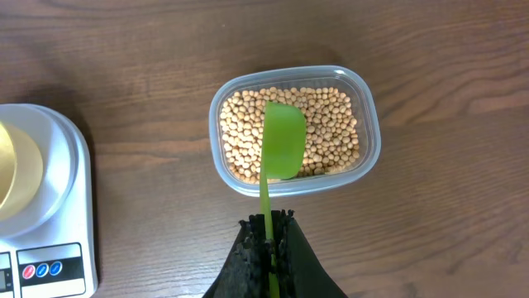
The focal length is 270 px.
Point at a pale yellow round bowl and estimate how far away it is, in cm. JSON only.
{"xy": [21, 157], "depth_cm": 24.2}
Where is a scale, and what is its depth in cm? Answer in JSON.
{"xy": [46, 235], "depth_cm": 28.3}
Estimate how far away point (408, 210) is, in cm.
31.8
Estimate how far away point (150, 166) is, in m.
0.32
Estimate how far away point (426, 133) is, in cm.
33.3
